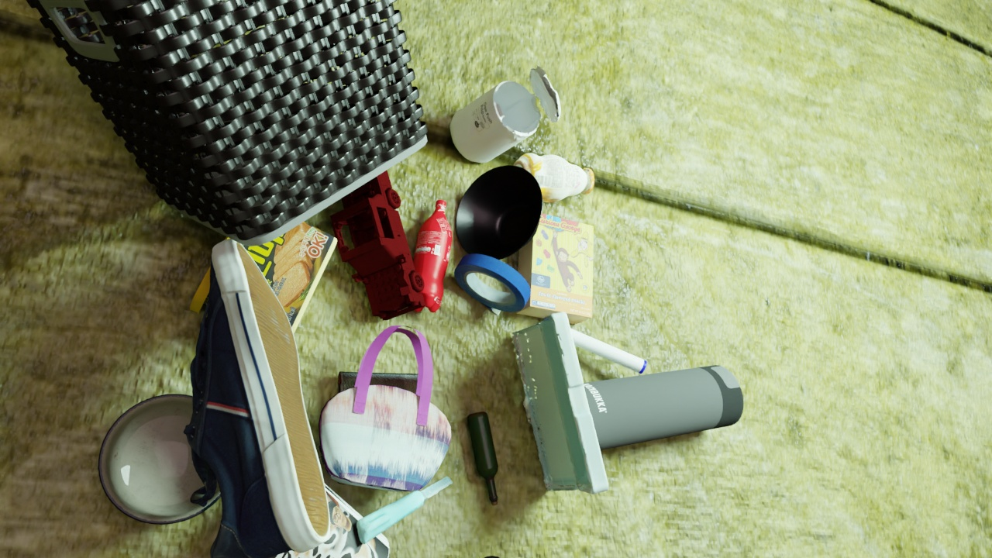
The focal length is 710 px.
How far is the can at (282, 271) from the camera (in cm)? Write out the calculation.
Edges: (190, 309), (336, 240)
Real size ≈ 17.0 cm
Size in pixels = √((336 − 190)² + (309 − 240)²) = 161 px
Distance from the camera = focal length × real size ÷ size in pixels = 710 × 17.0 ÷ 161 = 75.0 cm
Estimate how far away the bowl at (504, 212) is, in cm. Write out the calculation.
Edges: (498, 166), (498, 259)
Real size ≈ 11.6 cm
Size in pixels = 259 − 166 = 93 px
Distance from the camera = focal length × real size ÷ size in pixels = 710 × 11.6 ÷ 93 = 88.6 cm
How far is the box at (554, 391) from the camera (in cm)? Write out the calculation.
Edges: (550, 315), (594, 494)
Real size ≈ 21.1 cm
Size in pixels = √((594 − 550)² + (494 − 315)²) = 184 px
Distance from the camera = focal length × real size ÷ size in pixels = 710 × 21.1 ÷ 184 = 81.4 cm
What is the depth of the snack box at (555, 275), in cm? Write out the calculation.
Edges: (545, 214), (545, 317)
Real size ≈ 13.4 cm
Size in pixels = 317 − 214 = 103 px
Distance from the camera = focal length × real size ÷ size in pixels = 710 × 13.4 ÷ 103 = 92.4 cm
